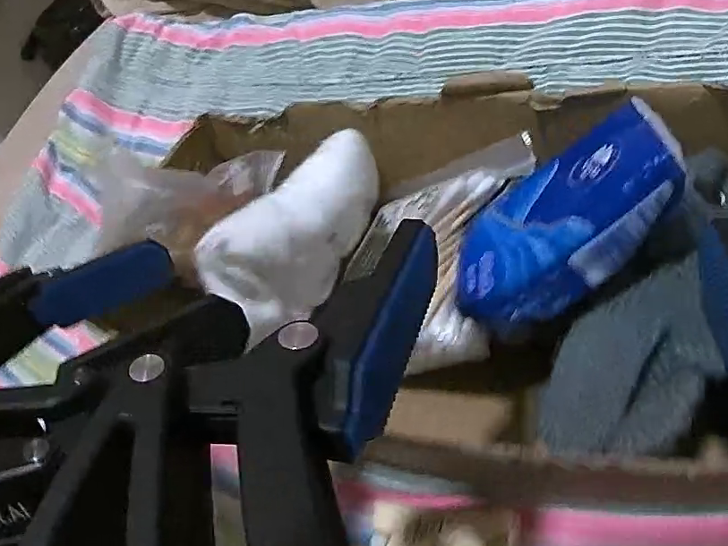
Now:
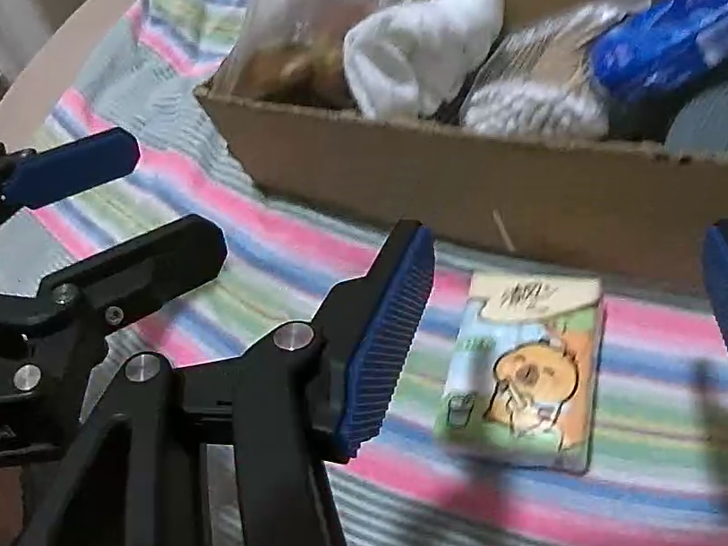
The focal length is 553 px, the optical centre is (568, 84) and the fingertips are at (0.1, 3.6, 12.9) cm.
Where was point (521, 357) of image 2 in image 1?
out of view
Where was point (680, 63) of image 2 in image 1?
[555, 288]
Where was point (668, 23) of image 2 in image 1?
[538, 227]
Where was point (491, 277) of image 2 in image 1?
[391, 509]
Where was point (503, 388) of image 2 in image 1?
out of view
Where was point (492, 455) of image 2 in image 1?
out of view
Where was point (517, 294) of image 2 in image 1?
[418, 531]
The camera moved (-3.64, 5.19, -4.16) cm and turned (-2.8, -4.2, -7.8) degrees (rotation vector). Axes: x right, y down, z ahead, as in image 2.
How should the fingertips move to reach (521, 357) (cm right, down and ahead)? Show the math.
In image 1: out of view, so can't triangulate
Depth: about 15.5 cm
Right of the camera: about -1.4 cm
Down from the camera: about 8.4 cm
Offset = (right, down, depth) - fingertips = (-1.4, 8.4, 15.5) - (0.1, 3.6, 12.9) = (-1.5, 4.8, 2.6) cm
Between the fingers? no
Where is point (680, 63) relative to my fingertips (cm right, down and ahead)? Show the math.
In image 1: (555, 288)
Lens distortion: small
With the camera's turn undone = (555, 288) rotated by (2.8, 4.2, 7.8) degrees = (570, 257)
Shift in y = 257 - 63 = 194 px
Pixels from centre = 257 - 84 = 173 px
Depth = (focal length * move down - pixels from centre * move ahead) / shift = (553 * 5.19 - 173 * (-4.16)) / 194 = (2870.07 - (-719.68)) / 194 = 3589.75 / 194 = 18.5 cm
Right of the camera = (x - centre x) * depth / focal length = (680 - 568) * 18.5 / 553 = 3.7 cm
Down from the camera = (y - centre y) * depth / focal length = (63 - 84) * 18.5 / 553 = -0.7 cm
Offset = (right, down, depth) - fingertips = (3.7, -0.7, 18.5) - (0.1, 3.6, 12.9) = (3.6, -4.3, 5.6) cm
Between the fingers? no
